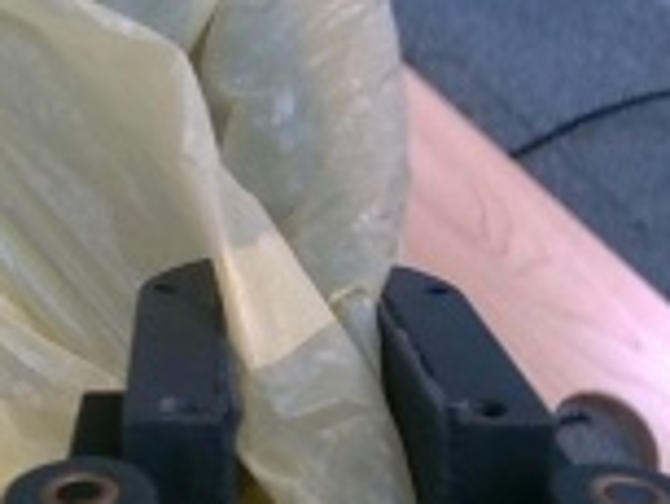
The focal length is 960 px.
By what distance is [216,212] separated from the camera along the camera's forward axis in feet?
0.348

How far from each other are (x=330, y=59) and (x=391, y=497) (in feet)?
0.222

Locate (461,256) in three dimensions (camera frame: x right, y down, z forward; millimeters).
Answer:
(57, 3, 455)

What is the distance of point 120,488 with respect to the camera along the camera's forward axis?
0.231 ft

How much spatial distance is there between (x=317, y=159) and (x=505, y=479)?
0.187 ft

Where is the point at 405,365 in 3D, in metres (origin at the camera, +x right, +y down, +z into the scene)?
(0.006, 0.011, 0.091)

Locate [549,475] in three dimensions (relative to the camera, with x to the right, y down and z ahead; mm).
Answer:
(17, 18, 80)

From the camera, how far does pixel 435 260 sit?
1.474ft

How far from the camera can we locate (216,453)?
0.078 m

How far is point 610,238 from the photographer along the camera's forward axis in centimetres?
135.2

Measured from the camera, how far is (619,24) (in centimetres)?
159.2

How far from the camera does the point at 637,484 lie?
3.08 inches

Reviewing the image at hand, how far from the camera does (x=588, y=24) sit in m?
1.573

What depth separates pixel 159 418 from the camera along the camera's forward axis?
77mm

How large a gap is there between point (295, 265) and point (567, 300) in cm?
37.2

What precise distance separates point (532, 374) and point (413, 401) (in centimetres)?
35.4
